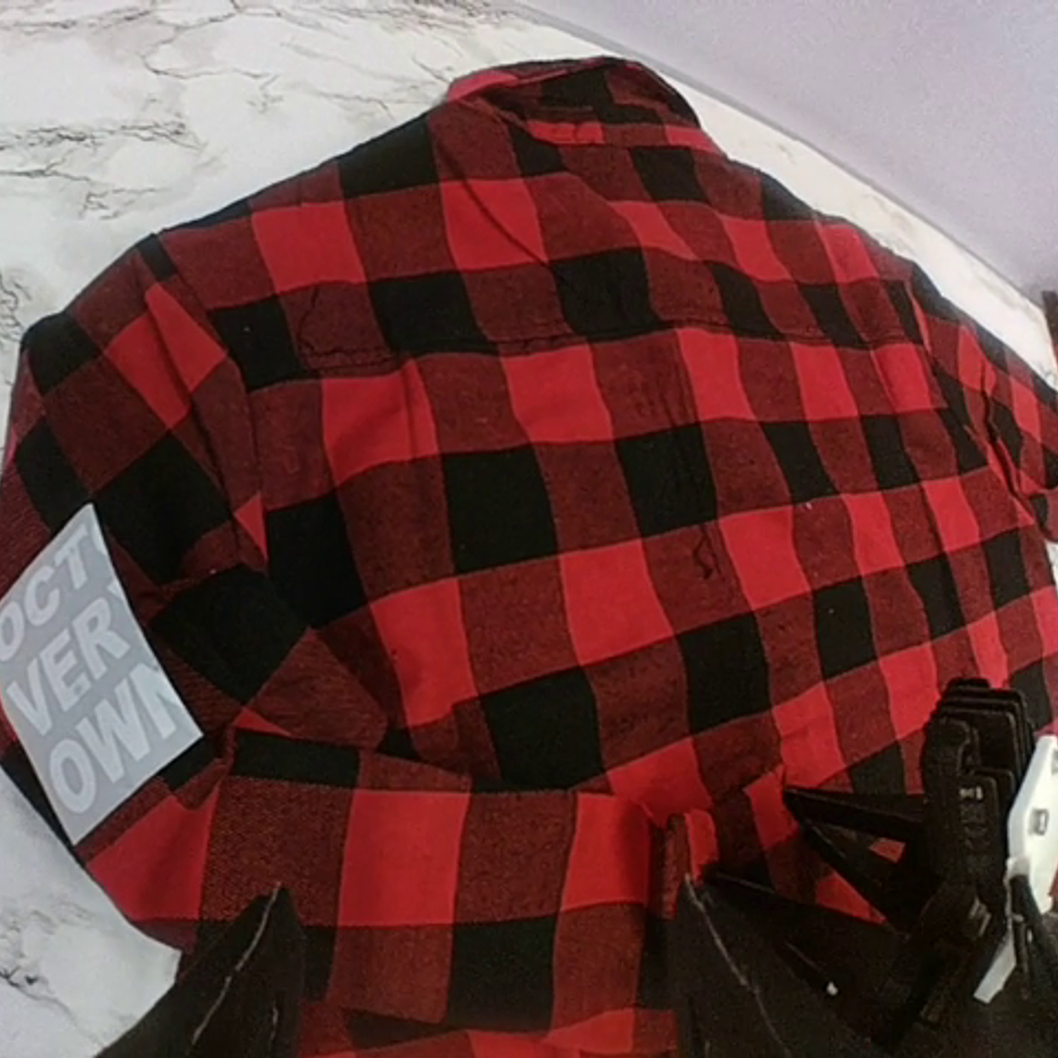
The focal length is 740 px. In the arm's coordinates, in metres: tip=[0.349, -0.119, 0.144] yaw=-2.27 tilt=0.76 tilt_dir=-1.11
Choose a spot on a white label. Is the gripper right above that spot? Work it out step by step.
White label: pixel (95, 710)
Where the gripper would land: (352, 837)
Error right in the picture ≈ -0.065 m
Error up in the picture ≈ 0.031 m
Picture right, in the arm's axes = (cos(yaw), sin(yaw)) = (cos(-2.27), sin(-2.27)) = (-0.644, -0.765)
Picture up, in the arm's axes = (-sin(yaw), cos(yaw)) = (0.765, -0.644)
Move = error right × picture right + error up × picture up = -0.065 × (-0.644, -0.765) + 0.031 × (0.765, -0.644) = (0.066, 0.030) m
Target = tip + move = (0.349, -0.119) + (0.066, 0.030) = (0.415, -0.089) m
Distance to move = √(0.066² + 0.030²) = 0.072 m
Lined up (within 0.02 m)? 0.072 ≥ 0.02, so no
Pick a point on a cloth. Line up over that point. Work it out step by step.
Cloth: pixel (560, 497)
Where the gripper would land: (352, 837)
Error right in the picture ≈ 0.079 m
Error up in the picture ≈ 0.111 m
Picture right, in the arm's axes = (cos(yaw), sin(yaw)) = (cos(-2.27), sin(-2.27)) = (-0.644, -0.765)
Picture up, in the arm's axes = (-sin(yaw), cos(yaw)) = (0.765, -0.644)
Move = error right × picture right + error up × picture up = 0.079 × (-0.644, -0.765) + 0.111 × (0.765, -0.644) = (0.034, -0.132) m
Target = tip + move = (0.349, -0.119) + (0.034, -0.132) = (0.383, -0.251) m
Distance to move = √(0.034² + (-0.132)²) = 0.136 m
Lined up before moving (within 0.02 m)? 0.136 ≥ 0.02, so no
